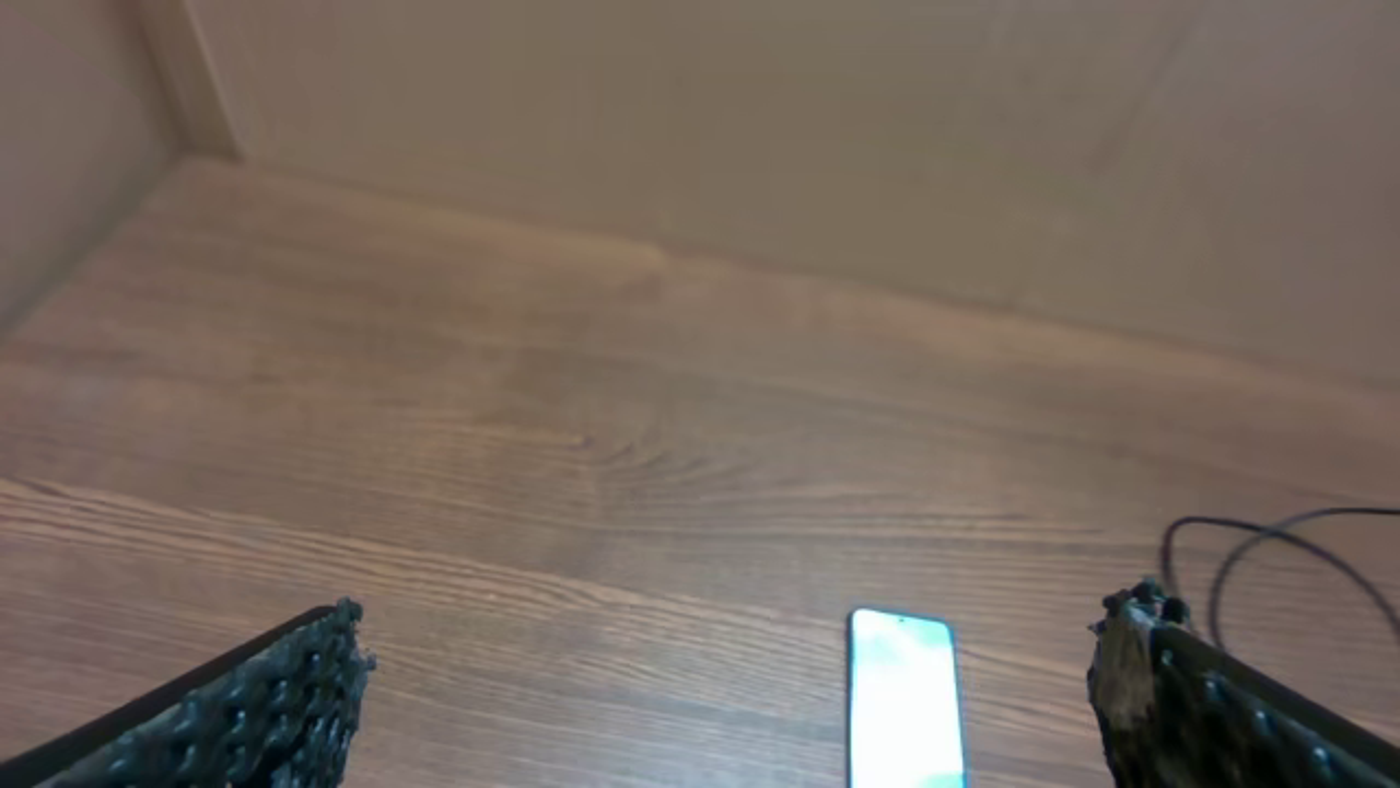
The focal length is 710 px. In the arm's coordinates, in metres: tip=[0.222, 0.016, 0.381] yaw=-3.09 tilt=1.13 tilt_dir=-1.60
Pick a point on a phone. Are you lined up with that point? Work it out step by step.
Phone: pixel (906, 719)
Going straight down, the gripper lands: below the image
Error right in the image: about 0.205 m
Error up in the image: about 0.092 m
Image right, in the arm's axes = (cos(yaw), sin(yaw)) = (cos(-3.09), sin(-3.09)) = (-0.999, -0.052)
Image up, in the arm's axes = (-sin(yaw), cos(yaw)) = (0.052, -0.999)
Move = error right * image right + error up * image up = 0.205 * (-0.999, -0.052) + 0.092 * (0.052, -0.999) = (-0.200, -0.103) m
Target = tip + move = (0.222, 0.016) + (-0.200, -0.103) = (0.022, -0.087) m
Length of the move = sqrt((-0.200)^2 + (-0.103)^2) = 0.225 m
Lined up (within 0.02 m)? 0.225 >= 0.02, so no
